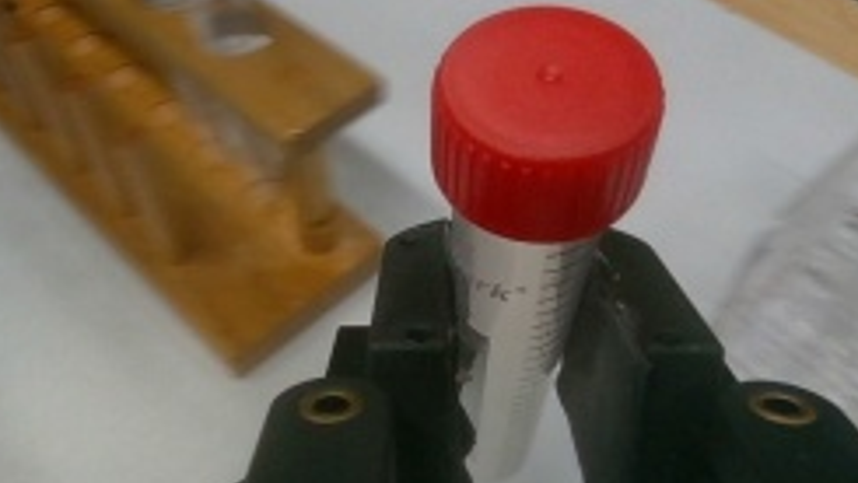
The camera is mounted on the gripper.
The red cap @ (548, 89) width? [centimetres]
1.9 cm
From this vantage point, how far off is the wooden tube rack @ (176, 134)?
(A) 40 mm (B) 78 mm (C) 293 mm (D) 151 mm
C
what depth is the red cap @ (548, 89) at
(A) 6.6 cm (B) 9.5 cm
A
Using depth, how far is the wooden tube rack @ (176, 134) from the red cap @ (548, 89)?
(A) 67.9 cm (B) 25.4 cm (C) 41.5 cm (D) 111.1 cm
B
